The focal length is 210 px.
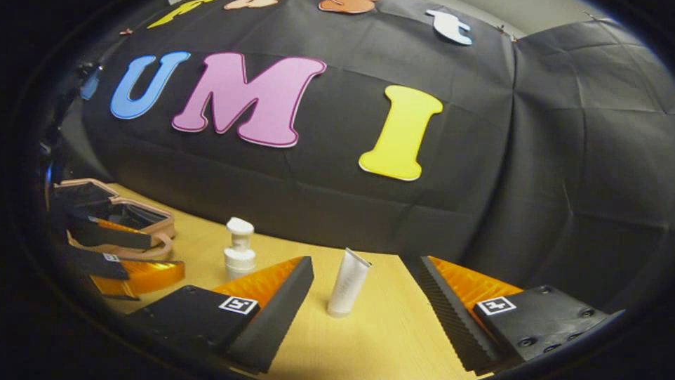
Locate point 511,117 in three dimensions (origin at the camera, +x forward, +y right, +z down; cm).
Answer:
(52.1, 62.3, -30.7)

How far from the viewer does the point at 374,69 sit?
1.548 feet

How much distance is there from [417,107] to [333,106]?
22.5 cm

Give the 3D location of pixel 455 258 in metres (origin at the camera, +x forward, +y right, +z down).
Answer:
(0.654, 0.423, 0.293)

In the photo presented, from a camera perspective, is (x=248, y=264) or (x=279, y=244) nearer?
(x=248, y=264)

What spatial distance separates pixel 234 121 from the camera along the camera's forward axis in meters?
0.471

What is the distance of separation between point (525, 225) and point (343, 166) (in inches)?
25.18

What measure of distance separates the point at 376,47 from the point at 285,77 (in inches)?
10.74

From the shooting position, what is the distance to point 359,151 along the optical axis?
20.43 inches

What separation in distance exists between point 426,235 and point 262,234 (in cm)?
50.0

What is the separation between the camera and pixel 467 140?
53.6cm

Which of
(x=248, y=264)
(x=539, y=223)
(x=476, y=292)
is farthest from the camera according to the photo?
(x=539, y=223)

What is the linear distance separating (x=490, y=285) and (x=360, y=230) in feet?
1.676

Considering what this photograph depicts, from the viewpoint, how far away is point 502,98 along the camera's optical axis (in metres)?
0.499

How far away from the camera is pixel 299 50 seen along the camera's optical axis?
446 millimetres

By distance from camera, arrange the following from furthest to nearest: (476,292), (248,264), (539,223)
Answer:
(539,223) → (248,264) → (476,292)

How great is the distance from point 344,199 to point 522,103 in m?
0.779

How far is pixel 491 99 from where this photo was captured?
501 millimetres

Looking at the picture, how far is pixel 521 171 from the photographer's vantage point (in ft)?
1.676

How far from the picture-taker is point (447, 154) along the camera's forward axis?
54.4cm

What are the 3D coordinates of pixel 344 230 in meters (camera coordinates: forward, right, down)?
(0.580, 0.017, 0.125)

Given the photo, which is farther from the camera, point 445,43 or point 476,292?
point 445,43
